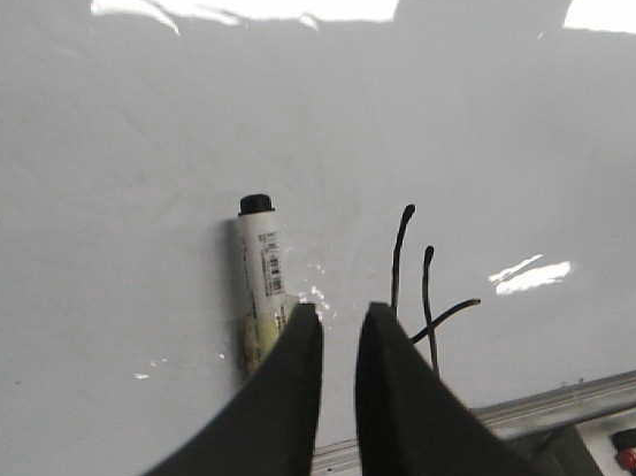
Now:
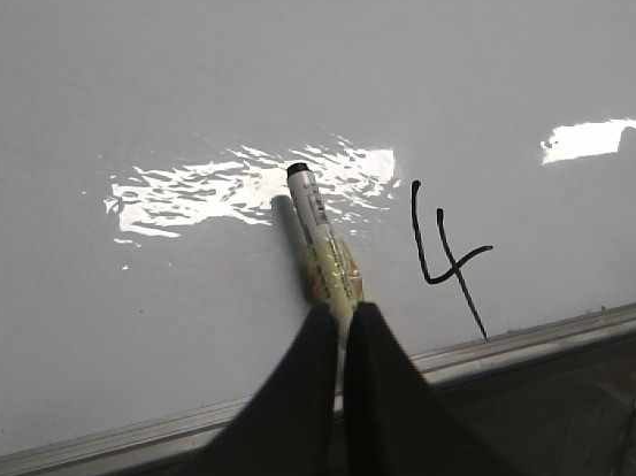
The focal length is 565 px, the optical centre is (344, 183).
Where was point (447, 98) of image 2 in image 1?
[477, 91]
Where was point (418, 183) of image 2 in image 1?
[412, 208]
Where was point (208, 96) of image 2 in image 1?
[150, 61]
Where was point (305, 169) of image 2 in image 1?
[265, 208]
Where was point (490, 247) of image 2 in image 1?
[477, 301]
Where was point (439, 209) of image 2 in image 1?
[430, 247]
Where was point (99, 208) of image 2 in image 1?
out of view
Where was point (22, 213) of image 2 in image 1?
out of view
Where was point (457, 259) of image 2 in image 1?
[434, 316]
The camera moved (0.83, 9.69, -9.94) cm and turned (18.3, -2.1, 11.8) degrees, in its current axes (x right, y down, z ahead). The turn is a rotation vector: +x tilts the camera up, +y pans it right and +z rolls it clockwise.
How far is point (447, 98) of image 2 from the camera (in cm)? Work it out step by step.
Same point in image 1: (477, 91)
Lens distortion: small
With the camera's turn undone = (477, 91) rotated by (-18.3, 2.1, -11.8) degrees = (495, 244)
Shift in y = 244 - 98 = 146 px
Pixels from centre = 244 - 183 = 61 px
Depth = (focal length * move down - pixels from centre * move ahead) / shift = (565 * 9.69 - 61 * (-9.94)) / 146 = (5474.85 - (-606.34)) / 146 = 6081.19 / 146 = 41.7 cm
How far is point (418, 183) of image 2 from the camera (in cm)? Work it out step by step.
Same point in image 1: (412, 208)
Lens distortion: small
With the camera's turn undone = (412, 208) rotated by (-18.3, 2.1, -11.8) degrees = (462, 379)
Shift in y = 379 - 183 = 196 px
Pixels from centre = 379 - 183 = 196 px
Depth = (focal length * move down - pixels from centre * move ahead) / shift = (565 * 9.69 - 196 * (-9.94)) / 196 = (5474.85 - (-1948.24)) / 196 = 7423.09 / 196 = 37.9 cm
